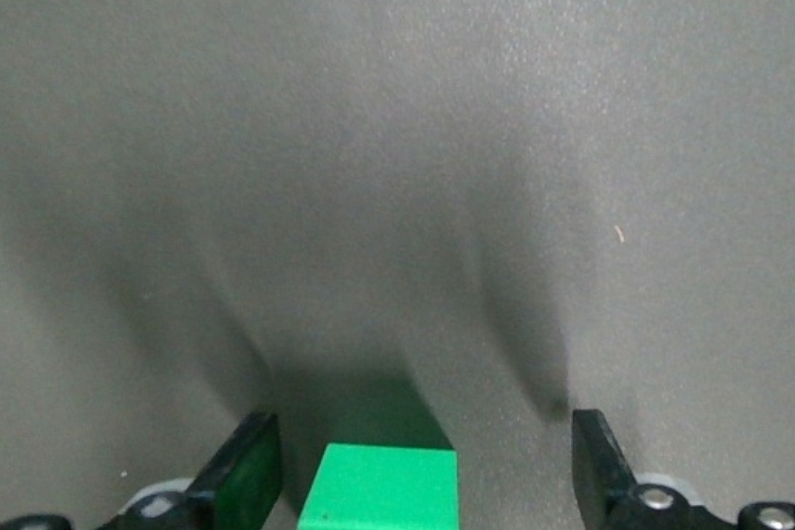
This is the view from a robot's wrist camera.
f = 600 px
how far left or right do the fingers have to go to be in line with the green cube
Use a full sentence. The left/right displacement of the green cube relative to the tool tip is 0.8 cm left.
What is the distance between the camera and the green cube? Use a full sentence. From the lens, the green cube is about 13.0 cm away.
